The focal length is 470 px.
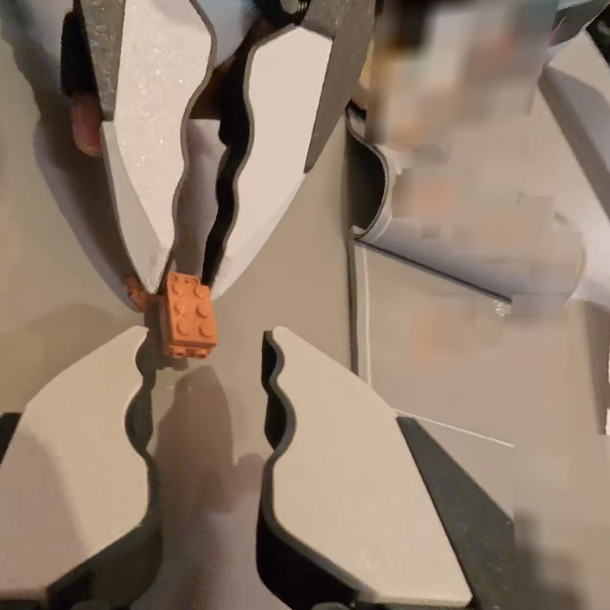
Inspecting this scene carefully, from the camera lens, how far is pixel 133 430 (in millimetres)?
88

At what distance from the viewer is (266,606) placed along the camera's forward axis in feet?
0.462

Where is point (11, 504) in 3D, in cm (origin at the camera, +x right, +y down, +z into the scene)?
(-4.6, 3.1, 6.2)

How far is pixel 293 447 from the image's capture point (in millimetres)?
85

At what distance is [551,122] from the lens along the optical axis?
51.9 cm

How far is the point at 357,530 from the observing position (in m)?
0.070

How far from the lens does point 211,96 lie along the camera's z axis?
19.7cm

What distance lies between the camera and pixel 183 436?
6.19 inches

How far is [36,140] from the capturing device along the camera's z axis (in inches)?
7.63

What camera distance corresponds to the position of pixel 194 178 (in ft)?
0.761
